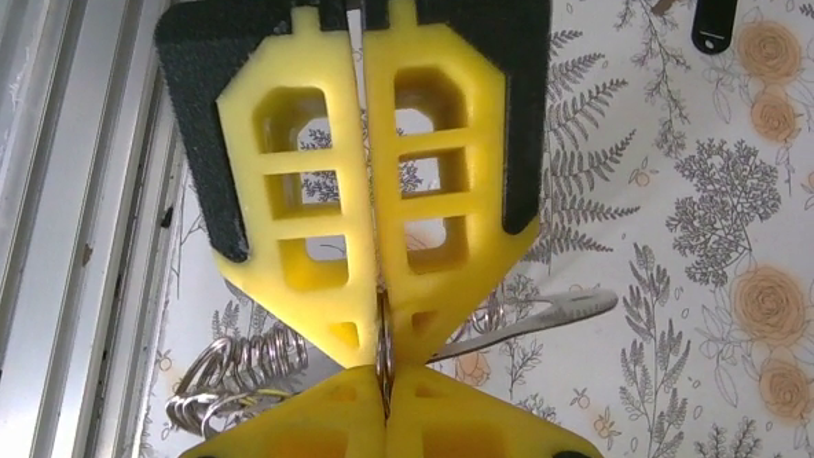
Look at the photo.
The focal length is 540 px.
### Give the lateral move that would center the gripper on the black-headed key at 707,7. Tell me briefly.
Should be 19.4 cm right.

### How far ahead of the fingertips, along the gripper's axis, is the black-headed key at 707,7? Tell me briefly.
25.7 cm from the fingertips.

### quick one: wrist camera frame, up or down for the fingers to point at the black-headed key at 707,7
Tell me briefly.
Up, toward the black-headed key at 707,7.

